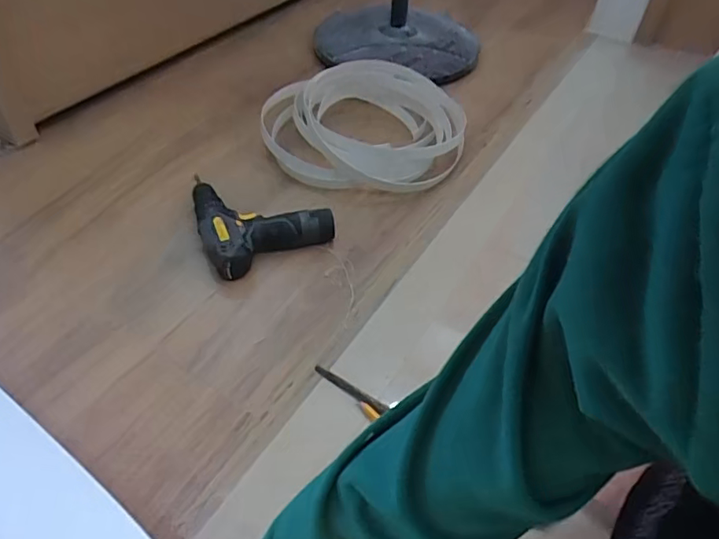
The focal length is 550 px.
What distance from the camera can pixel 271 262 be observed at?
0.793m

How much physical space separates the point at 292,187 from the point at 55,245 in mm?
364

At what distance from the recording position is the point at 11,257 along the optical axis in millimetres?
777

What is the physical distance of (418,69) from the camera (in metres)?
1.116

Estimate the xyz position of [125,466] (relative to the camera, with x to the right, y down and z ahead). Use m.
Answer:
(-0.250, 0.210, 0.584)

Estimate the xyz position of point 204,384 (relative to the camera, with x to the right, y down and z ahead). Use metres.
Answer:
(-0.183, 0.137, 0.650)

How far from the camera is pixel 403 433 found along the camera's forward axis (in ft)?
0.958

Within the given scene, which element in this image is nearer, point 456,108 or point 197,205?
point 197,205

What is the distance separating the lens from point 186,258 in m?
0.762

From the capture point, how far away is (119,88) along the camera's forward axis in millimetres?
1000

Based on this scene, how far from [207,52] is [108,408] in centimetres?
78.1

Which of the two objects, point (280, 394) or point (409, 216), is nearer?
point (280, 394)

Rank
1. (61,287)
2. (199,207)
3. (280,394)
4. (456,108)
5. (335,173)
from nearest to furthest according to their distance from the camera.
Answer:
1. (280,394)
2. (61,287)
3. (199,207)
4. (335,173)
5. (456,108)

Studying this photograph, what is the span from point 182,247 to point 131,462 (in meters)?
0.301

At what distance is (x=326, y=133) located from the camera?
88.9 cm

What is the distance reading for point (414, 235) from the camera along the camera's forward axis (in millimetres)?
860

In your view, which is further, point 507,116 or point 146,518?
point 507,116

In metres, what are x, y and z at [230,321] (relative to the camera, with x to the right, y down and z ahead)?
(-0.169, 0.069, 0.718)

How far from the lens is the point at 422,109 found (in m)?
1.014

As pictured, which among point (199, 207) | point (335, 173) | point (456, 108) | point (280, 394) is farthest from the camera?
point (456, 108)

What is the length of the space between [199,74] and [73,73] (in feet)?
0.796

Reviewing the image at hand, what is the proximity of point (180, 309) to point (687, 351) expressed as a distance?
0.650m

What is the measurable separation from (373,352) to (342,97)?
53.9 centimetres
